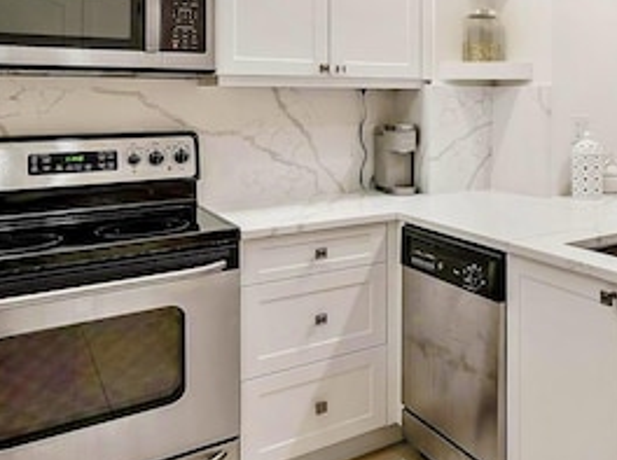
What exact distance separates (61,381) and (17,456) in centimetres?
19

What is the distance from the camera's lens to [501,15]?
2776mm

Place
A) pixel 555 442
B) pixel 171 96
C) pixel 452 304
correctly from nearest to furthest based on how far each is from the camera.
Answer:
pixel 555 442 < pixel 452 304 < pixel 171 96

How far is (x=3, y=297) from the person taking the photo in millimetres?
1999

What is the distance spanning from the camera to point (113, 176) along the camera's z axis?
253 cm

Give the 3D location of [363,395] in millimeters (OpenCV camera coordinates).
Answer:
(223, 573, 2589)

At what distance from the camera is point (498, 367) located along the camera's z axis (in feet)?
6.72

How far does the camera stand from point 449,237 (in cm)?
221

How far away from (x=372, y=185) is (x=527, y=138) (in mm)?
714

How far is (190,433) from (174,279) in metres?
0.47

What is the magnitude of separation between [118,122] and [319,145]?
0.77 meters

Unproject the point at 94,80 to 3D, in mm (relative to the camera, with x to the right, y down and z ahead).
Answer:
(-714, -539, 2543)

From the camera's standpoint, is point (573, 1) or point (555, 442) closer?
point (555, 442)

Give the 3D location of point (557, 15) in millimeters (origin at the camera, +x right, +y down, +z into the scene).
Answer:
(995, -859, 2499)

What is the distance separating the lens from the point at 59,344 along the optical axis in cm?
211

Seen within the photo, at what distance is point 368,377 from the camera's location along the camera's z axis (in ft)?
8.48

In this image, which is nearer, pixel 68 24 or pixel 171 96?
pixel 68 24

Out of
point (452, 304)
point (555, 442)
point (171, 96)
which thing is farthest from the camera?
point (171, 96)

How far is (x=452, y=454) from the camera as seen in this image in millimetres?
2346

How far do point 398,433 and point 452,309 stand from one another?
2.25 ft

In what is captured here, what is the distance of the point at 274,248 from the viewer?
2.35 meters

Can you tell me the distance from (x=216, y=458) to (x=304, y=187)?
106cm

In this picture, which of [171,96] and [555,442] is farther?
[171,96]
